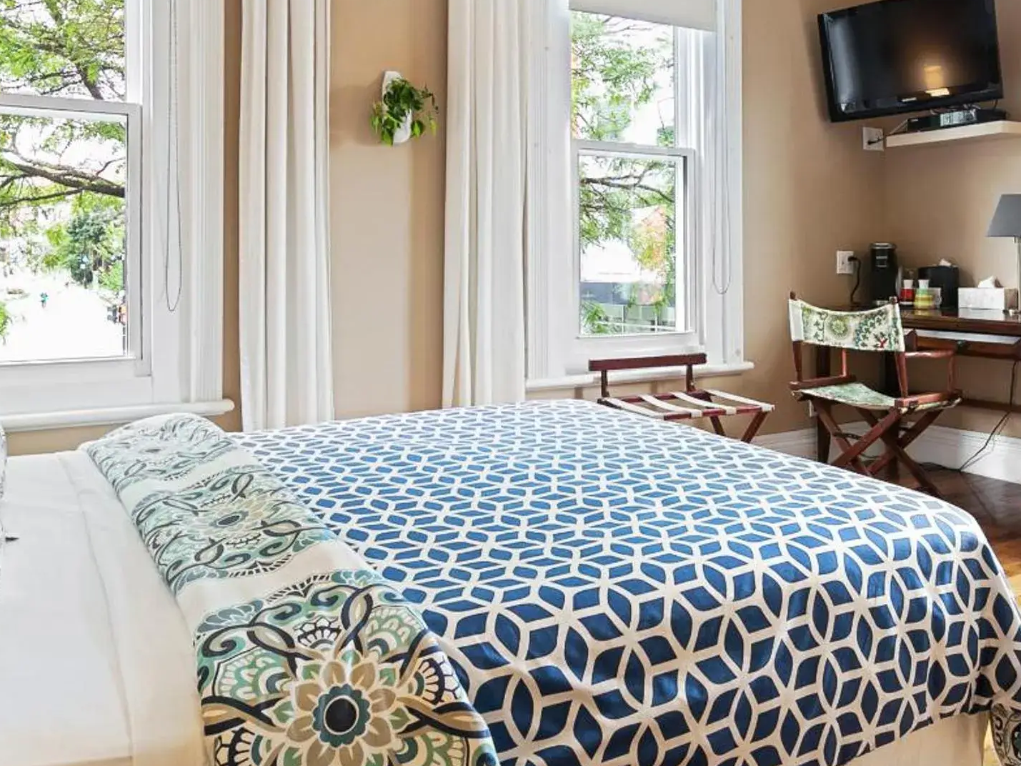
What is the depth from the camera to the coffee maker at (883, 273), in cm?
493.0
